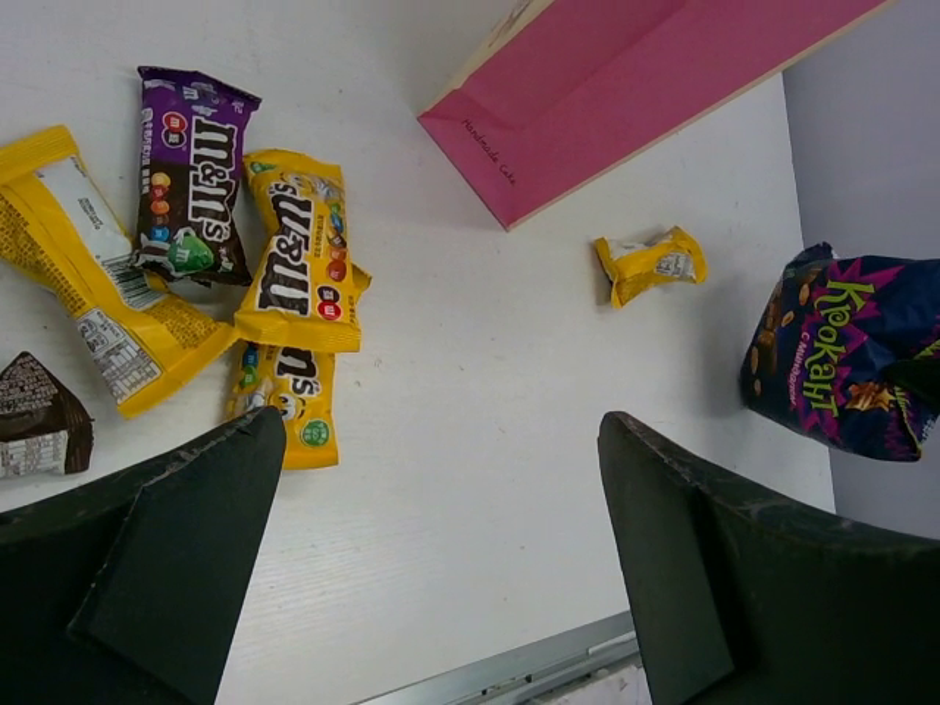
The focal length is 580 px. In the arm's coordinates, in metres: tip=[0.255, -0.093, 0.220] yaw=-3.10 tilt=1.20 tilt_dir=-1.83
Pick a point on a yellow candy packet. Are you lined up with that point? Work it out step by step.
Yellow candy packet: at (149, 341)
Spot straight below the gripper: (220, 451)
Gap right in the picture ≈ -0.046 m
Gap up in the picture ≈ 0.048 m
Picture right, in the arm's axes = (cos(yaw), sin(yaw)) = (cos(-3.10), sin(-3.10)) = (-0.999, -0.042)
Picture up, in the arm's axes = (-sin(yaw), cos(yaw)) = (0.042, -0.999)
Move = gap right × picture right + gap up × picture up = -0.046 × (-0.999, -0.042) + 0.048 × (0.042, -0.999) = (0.048, -0.046) m
New position = tip + move = (0.255, -0.093) + (0.048, -0.046) = (0.303, -0.139) m
Distance to move = √(0.048² + (-0.046)²) = 0.066 m
Lined up (within 0.02 m)? 0.066 ≥ 0.02, so no
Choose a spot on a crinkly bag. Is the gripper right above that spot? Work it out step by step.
Crinkly bag: at (194, 116)
Spot straight below the gripper: (220, 451)
Gap right in the picture ≈ -0.036 m
Gap up in the picture ≈ 0.175 m
Picture right, in the arm's axes = (cos(yaw), sin(yaw)) = (cos(-3.10), sin(-3.10)) = (-0.999, -0.042)
Picture up, in the arm's axes = (-sin(yaw), cos(yaw)) = (0.042, -0.999)
Move = gap right × picture right + gap up × picture up = -0.036 × (-0.999, -0.042) + 0.175 × (0.042, -0.999) = (0.043, -0.173) m
New position = tip + move = (0.255, -0.093) + (0.043, -0.173) = (0.298, -0.266) m
Distance to move = √(0.043² + (-0.173)²) = 0.178 m
Lined up (within 0.02 m)? 0.178 ≥ 0.02, so no
